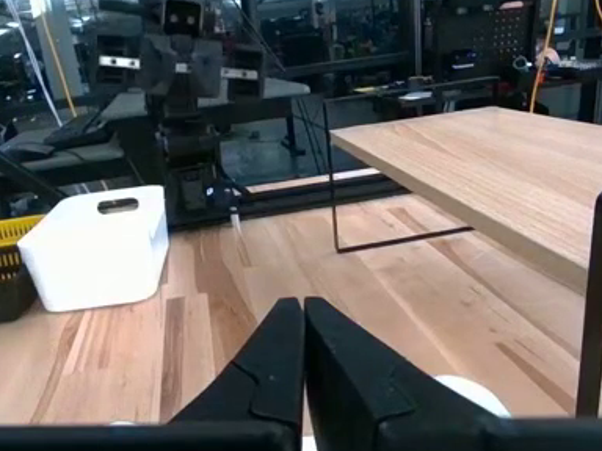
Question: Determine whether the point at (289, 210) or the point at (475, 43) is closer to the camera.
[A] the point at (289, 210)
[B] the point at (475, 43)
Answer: [A]

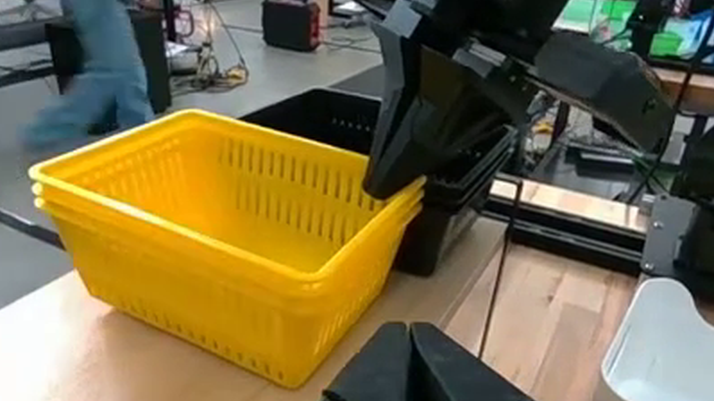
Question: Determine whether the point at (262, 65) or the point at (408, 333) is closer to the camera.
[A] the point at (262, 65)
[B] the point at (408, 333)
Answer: [B]

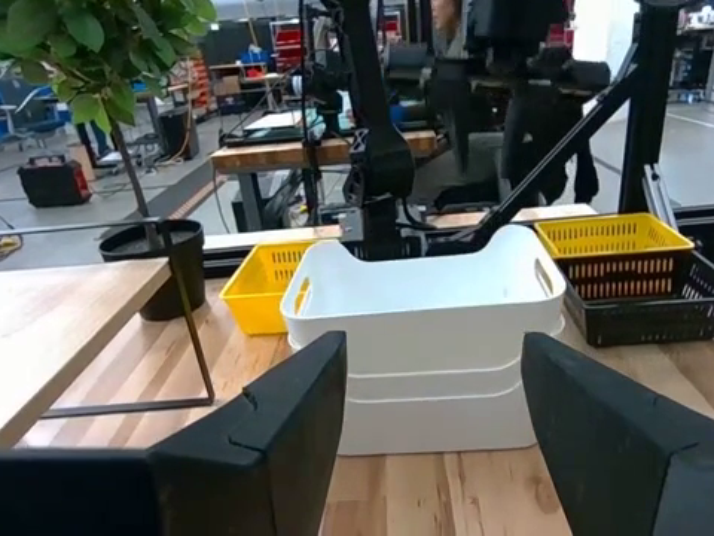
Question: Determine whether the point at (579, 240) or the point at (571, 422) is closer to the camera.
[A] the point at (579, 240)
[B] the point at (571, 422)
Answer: [B]

